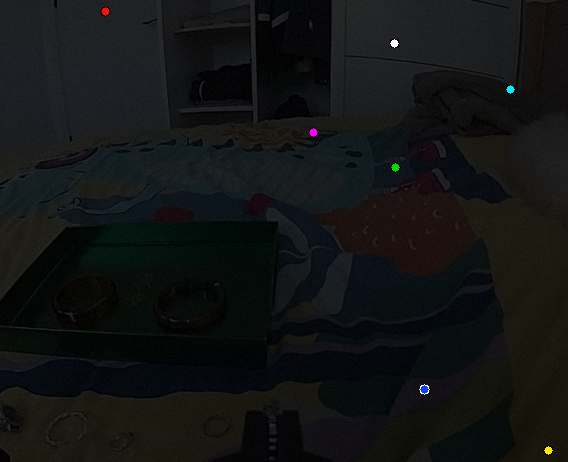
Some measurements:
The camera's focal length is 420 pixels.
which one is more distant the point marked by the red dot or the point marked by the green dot Looks like the point marked by the red dot.
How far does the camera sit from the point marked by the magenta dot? Roughly 113.4 centimeters.
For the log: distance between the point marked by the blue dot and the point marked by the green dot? Roughly 56.6 centimeters.
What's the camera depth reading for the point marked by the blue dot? Roughly 27.2 centimeters.
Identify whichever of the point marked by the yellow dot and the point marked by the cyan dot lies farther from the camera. It's the point marked by the cyan dot.
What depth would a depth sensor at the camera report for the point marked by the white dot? Depth: 146.1 centimeters.
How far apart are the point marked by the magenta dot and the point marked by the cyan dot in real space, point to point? Just about 53.9 centimeters.
